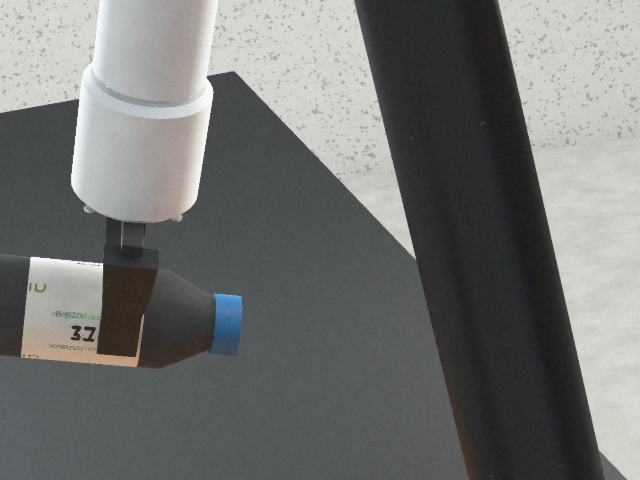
The surface at column 103, row 69 and the surface at column 412, row 111: which is further from the camera?
The surface at column 103, row 69 is further.
The bottle at column 71, row 308 and the surface at column 455, row 342: which is further from the camera?
The bottle at column 71, row 308 is further.
The surface at column 453, row 363 and the surface at column 408, row 270: which is further from the camera?
The surface at column 408, row 270 is further.
The surface at column 241, row 47 and the surface at column 34, row 423: which is further from the camera?
The surface at column 241, row 47 is further.
